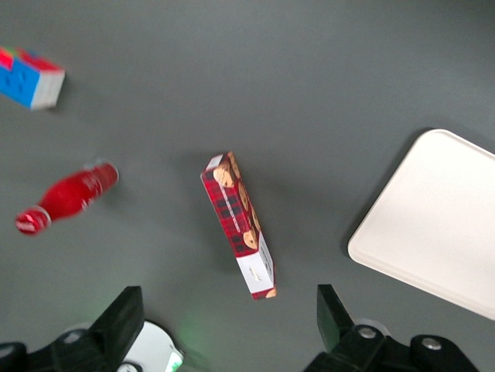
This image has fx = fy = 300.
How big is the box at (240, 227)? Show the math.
True size ≈ 24.2 cm
Opposite edges: (214, 157), (266, 297)
Apparent size = √((266 - 214)² + (297 - 157)²) = 149 px
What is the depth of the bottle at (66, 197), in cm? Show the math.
True size ≈ 5.0 cm
Opposite edges: (58, 181), (75, 214)
Apparent size = √((75 - 58)² + (214 - 181)²) = 37 px
Distance from the camera = focal length · true size / apparent size = 300 · 5.0 / 37 = 40.5 cm
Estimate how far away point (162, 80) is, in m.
0.454
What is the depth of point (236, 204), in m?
0.435
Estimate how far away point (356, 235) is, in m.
0.539
